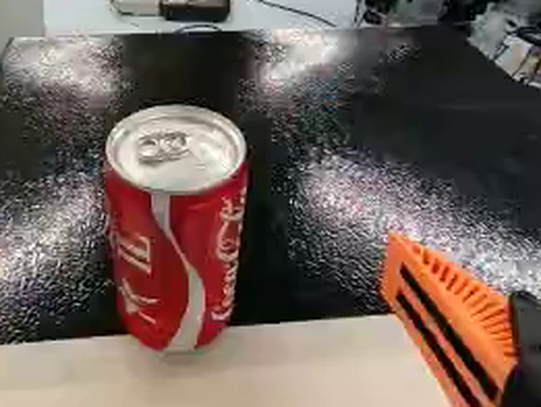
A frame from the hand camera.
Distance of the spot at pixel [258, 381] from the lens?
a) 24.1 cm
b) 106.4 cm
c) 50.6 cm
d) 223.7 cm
a
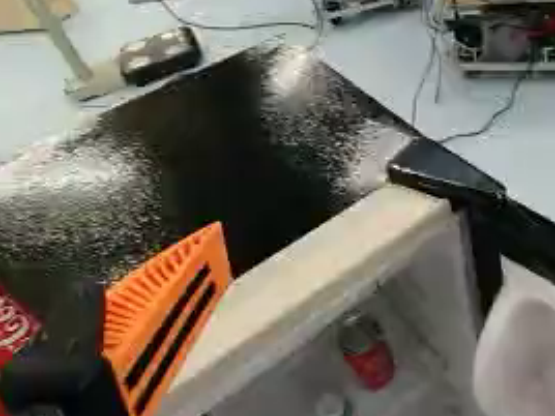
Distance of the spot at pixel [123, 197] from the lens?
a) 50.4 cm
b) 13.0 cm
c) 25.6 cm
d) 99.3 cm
a
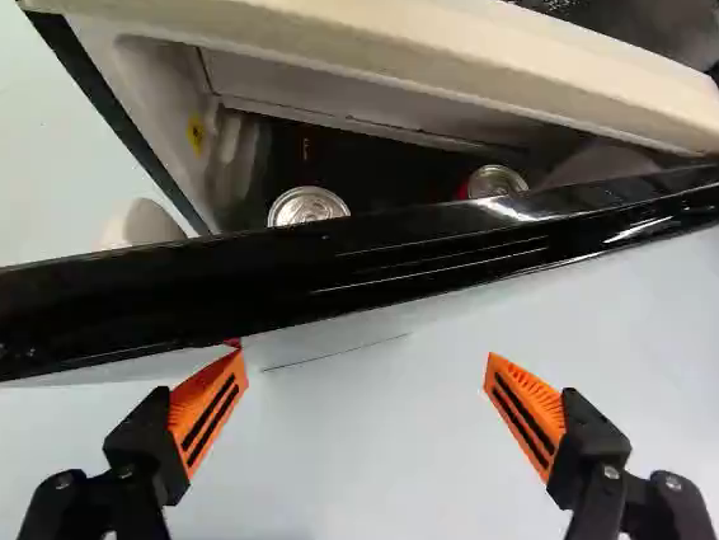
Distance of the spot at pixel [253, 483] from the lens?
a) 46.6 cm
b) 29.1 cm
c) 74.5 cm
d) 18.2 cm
c
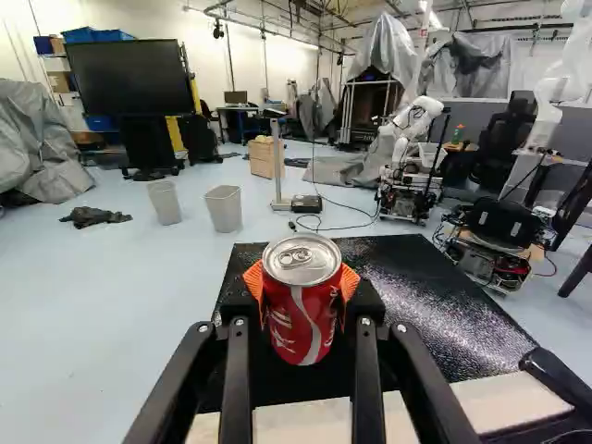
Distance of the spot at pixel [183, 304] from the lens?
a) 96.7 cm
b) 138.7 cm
b
